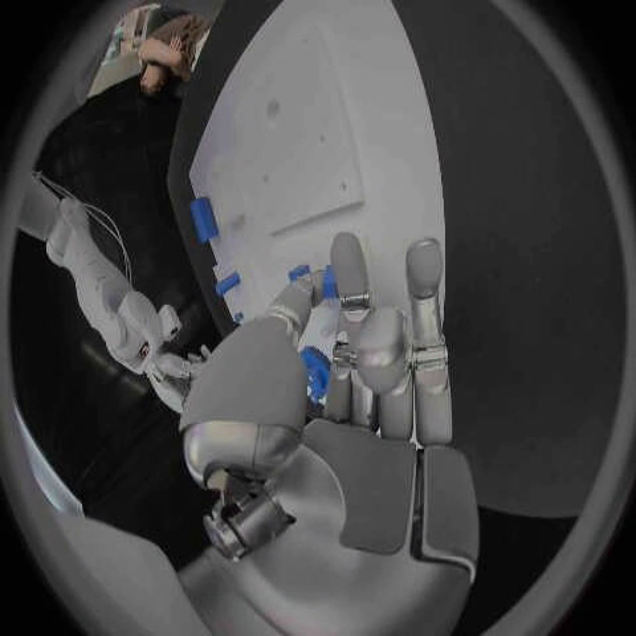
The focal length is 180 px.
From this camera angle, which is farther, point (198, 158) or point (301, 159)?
point (198, 158)

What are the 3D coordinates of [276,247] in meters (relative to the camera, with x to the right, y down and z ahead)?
(-0.047, -0.062, 0.182)

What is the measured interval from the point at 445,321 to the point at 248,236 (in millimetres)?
223

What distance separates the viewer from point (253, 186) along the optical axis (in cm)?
15.8

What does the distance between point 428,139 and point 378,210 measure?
0.157ft

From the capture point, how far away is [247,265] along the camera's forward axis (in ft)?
0.783

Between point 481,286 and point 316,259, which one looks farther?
point 316,259

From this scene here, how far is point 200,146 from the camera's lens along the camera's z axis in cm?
20.0

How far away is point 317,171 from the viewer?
110 mm

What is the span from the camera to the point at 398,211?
3.87 inches

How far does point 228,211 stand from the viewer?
7.81 inches

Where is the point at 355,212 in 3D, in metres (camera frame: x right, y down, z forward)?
(0.025, -0.060, 0.115)

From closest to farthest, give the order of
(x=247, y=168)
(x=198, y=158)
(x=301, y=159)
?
1. (x=301, y=159)
2. (x=247, y=168)
3. (x=198, y=158)

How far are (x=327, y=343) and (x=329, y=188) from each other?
0.420ft

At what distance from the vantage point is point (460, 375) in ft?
0.383

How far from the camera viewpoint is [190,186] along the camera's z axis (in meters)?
0.297

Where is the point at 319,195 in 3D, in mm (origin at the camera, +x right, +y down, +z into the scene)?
(0, -71, 118)

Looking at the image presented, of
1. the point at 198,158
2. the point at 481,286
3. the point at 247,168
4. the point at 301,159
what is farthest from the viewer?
the point at 198,158

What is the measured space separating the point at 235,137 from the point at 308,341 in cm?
21.3

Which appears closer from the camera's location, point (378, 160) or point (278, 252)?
point (378, 160)

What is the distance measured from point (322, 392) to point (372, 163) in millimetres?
217

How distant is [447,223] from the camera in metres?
0.084

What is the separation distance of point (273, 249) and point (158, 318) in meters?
0.267
